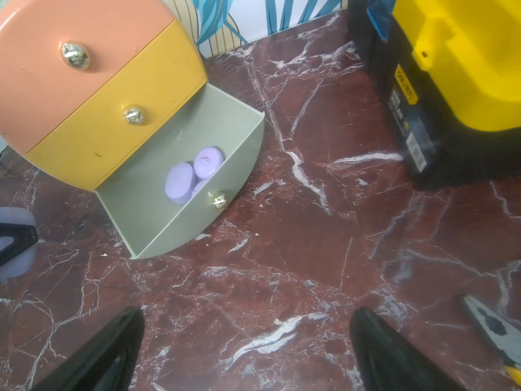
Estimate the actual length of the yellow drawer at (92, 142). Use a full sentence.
A ruler laid along the yellow drawer at (92, 142) would read about 22.4 cm.

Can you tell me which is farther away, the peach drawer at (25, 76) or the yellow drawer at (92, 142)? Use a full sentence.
Given the peach drawer at (25, 76) and the yellow drawer at (92, 142), the farther one from the lens is the yellow drawer.

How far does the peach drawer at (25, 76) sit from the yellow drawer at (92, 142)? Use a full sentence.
A string stretched from the yellow drawer at (92, 142) to the peach drawer at (25, 76) would measure 7.6 cm.

